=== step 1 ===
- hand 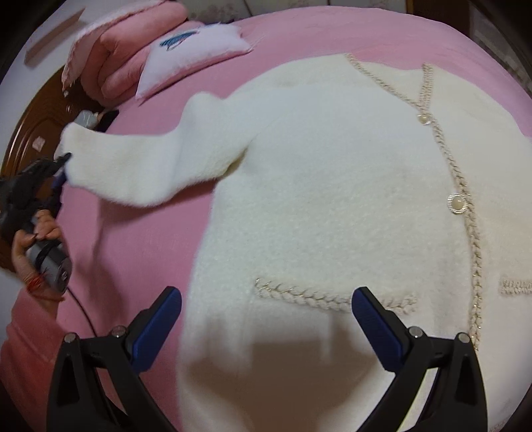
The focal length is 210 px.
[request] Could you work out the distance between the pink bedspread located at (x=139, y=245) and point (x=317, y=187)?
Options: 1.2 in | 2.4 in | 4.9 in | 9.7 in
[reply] 9.7 in
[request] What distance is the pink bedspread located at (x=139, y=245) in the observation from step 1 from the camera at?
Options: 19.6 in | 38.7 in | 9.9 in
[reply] 9.9 in
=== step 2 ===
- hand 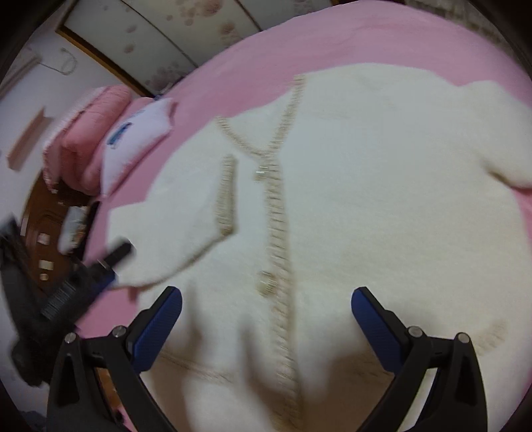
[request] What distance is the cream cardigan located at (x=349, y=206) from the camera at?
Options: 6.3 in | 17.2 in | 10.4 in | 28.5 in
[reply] 6.3 in
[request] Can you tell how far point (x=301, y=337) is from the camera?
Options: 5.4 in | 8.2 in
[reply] 5.4 in
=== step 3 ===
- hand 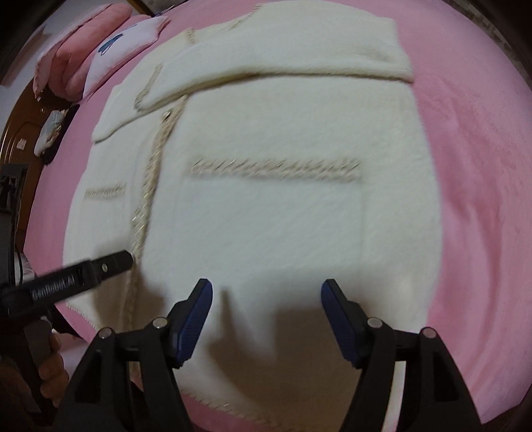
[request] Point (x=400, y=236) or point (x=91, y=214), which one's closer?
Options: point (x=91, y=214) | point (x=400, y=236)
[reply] point (x=400, y=236)
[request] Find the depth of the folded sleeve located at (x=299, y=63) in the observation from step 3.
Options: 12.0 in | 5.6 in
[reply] 5.6 in
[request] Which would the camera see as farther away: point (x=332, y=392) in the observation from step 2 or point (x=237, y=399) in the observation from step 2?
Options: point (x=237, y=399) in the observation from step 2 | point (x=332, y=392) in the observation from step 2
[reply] point (x=237, y=399) in the observation from step 2
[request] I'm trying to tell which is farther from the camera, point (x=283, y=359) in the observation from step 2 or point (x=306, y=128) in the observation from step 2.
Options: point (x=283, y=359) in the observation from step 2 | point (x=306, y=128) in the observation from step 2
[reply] point (x=306, y=128) in the observation from step 2
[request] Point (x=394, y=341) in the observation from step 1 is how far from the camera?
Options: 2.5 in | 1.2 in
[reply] 2.5 in
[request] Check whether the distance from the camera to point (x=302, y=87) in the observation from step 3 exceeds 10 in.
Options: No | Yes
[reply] No
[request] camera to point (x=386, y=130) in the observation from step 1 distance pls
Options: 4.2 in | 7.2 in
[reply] 7.2 in
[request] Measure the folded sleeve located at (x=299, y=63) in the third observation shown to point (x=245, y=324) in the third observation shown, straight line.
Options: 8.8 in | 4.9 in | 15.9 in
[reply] 8.8 in
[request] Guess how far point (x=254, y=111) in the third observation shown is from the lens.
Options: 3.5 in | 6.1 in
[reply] 6.1 in
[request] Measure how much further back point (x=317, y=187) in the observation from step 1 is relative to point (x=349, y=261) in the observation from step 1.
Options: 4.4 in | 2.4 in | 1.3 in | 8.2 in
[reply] 1.3 in
